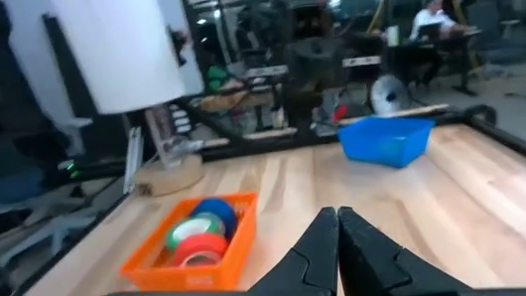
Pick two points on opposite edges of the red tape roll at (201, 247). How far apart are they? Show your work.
True size ≈ 5.1 cm
Opposite edges: (175, 250), (226, 247)
Size in pixels = √((226 − 175)² + (250 − 247)²) = 51 px
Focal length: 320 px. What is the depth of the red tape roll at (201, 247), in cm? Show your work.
Distance = focal length × true size / size in pixels = 320 × 5.1 / 51 = 32.0 cm
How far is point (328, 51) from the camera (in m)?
0.398
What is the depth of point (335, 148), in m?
0.706
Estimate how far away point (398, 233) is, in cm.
39.3
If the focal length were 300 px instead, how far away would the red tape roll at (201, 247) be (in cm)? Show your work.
Distance = focal length × true size / size in pixels = 300 × 5.1 / 51 = 30.0 cm
